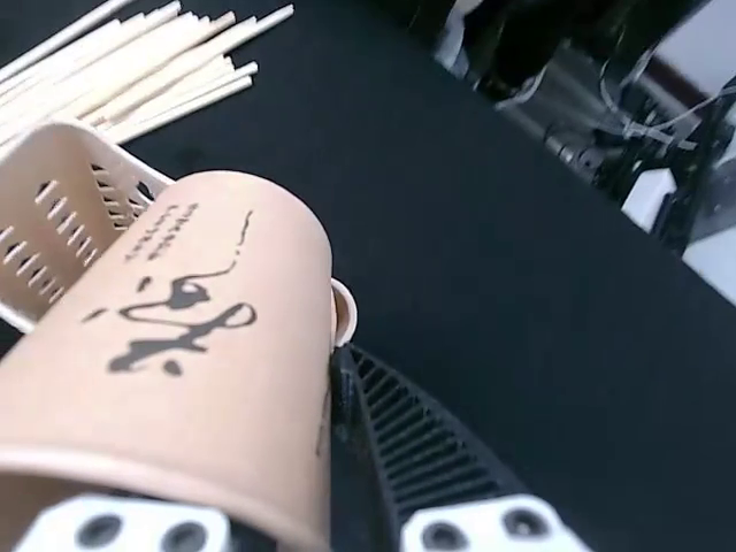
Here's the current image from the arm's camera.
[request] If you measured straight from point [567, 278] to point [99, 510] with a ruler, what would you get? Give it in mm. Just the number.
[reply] 417
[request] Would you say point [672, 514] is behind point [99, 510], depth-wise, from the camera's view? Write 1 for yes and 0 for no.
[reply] 1
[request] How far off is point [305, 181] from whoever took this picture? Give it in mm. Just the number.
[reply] 398
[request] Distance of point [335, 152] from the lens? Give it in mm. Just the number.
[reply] 413
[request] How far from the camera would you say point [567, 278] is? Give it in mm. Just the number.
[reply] 435
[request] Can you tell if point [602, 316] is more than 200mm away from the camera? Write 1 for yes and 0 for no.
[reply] 1
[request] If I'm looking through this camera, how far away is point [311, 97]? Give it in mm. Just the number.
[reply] 423
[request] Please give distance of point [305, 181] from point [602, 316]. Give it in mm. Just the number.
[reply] 266
